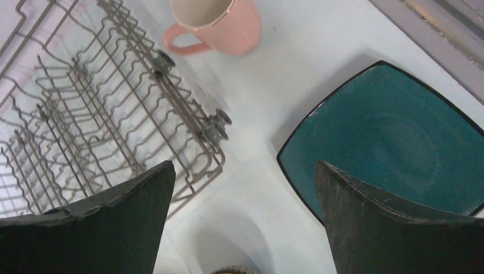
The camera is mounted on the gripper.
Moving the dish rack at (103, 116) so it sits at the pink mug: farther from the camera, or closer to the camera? closer
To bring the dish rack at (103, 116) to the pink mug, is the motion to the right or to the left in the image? right
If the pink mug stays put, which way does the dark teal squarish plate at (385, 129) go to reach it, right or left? left
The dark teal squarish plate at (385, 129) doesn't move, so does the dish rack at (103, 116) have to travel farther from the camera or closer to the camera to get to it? closer
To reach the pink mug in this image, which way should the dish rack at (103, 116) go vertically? up
